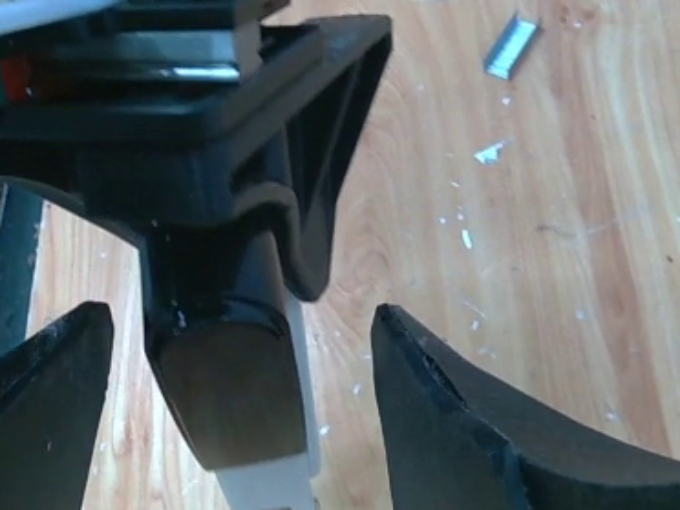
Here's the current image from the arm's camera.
- the surface at 554,445 z distance from camera (inches): 3.2
- straight-line distance the surface at 666,256 to the surface at 172,214 (inches): 9.8
- which farther the surface at 624,26 or the surface at 172,214: surface at 624,26
- foreground pick, the surface at 666,256 vs the surface at 395,326: surface at 395,326
- true distance the surface at 554,445 to the surface at 245,361 (inches): 2.5
- estimated depth of the surface at 247,326 (inches): 4.9
- the surface at 245,361 distance to camera (inches): 5.1
